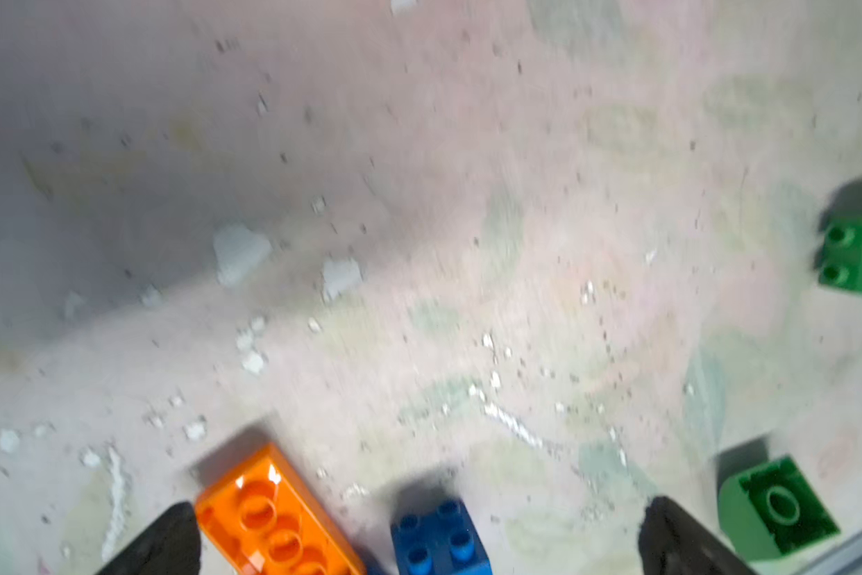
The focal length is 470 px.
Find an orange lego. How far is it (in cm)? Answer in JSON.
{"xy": [266, 522], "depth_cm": 16.5}
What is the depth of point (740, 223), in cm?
20.3
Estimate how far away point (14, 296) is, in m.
0.145
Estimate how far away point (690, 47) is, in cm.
18.4
